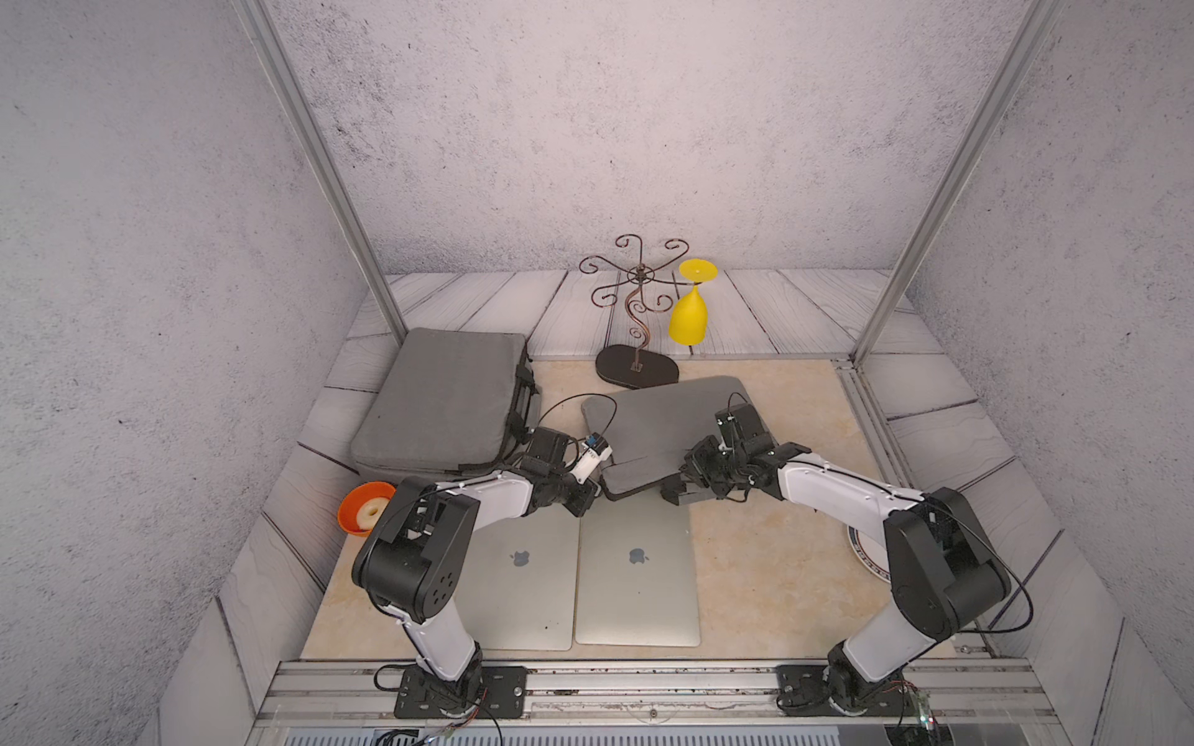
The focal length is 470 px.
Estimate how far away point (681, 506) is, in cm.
94.9
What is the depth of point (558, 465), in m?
0.805
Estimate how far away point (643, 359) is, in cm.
120.3
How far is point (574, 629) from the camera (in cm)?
80.1
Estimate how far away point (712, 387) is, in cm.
114.9
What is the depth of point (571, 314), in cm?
117.0
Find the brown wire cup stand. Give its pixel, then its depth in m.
(637, 365), 1.180 m
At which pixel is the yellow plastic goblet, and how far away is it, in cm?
(688, 312), 97.9 cm
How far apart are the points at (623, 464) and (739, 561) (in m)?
0.285
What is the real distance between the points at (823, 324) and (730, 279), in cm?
29.5
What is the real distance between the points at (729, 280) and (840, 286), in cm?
26.9
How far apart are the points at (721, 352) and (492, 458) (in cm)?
67.3
